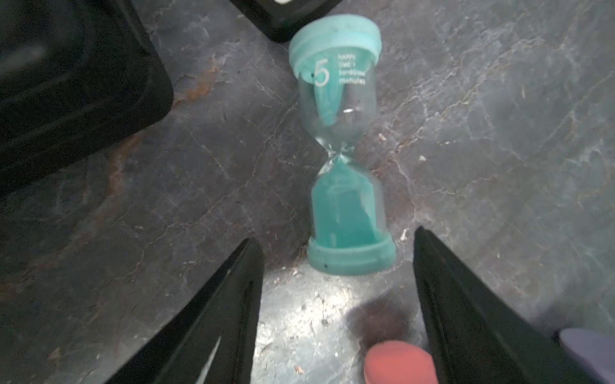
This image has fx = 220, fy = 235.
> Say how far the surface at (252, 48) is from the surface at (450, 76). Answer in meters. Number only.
0.140
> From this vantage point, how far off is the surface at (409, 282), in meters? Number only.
0.141
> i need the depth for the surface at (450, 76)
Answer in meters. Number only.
0.156
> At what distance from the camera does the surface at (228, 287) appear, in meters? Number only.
0.071
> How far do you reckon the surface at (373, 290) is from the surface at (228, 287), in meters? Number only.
0.098
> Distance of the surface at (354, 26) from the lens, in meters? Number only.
0.097
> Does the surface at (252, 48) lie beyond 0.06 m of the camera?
yes
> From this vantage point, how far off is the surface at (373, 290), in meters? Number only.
0.135
